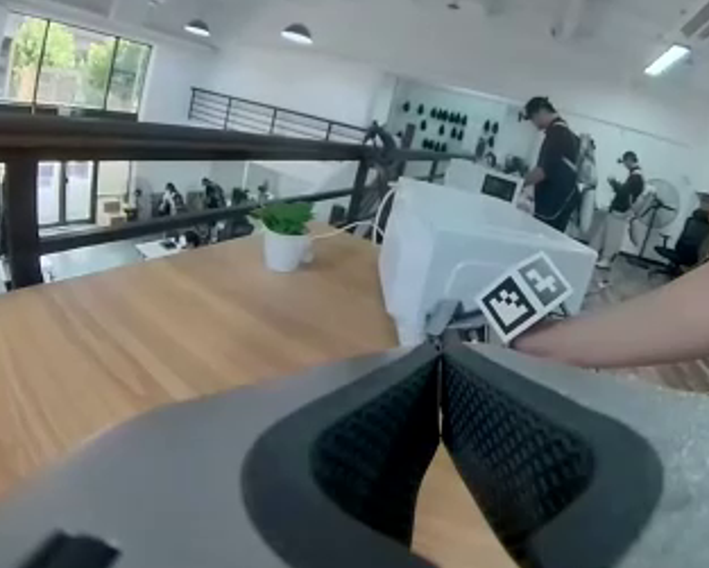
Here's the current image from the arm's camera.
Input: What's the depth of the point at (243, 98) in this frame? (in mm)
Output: 6135mm or so.
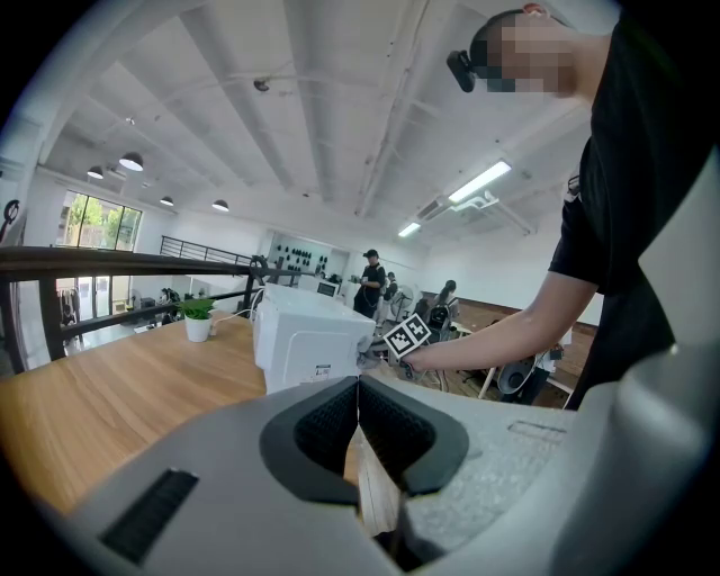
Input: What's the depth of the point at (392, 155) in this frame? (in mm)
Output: 2679mm or so.
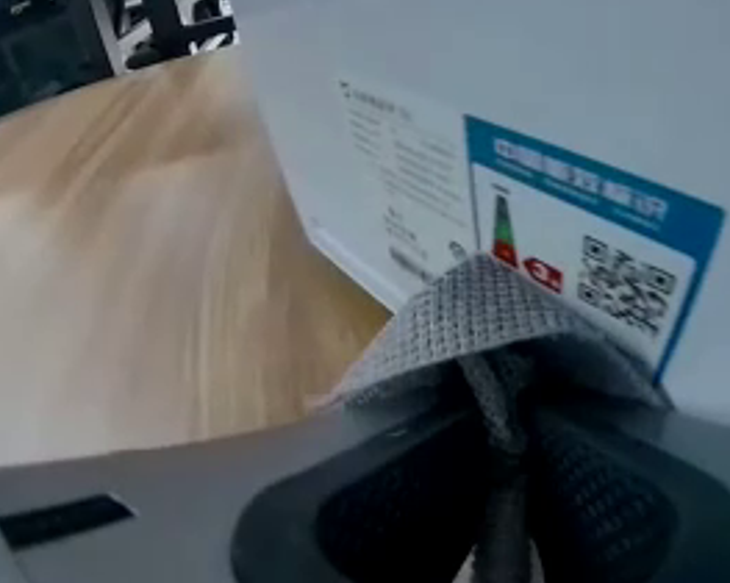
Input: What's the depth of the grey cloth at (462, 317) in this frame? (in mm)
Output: 100mm or so.
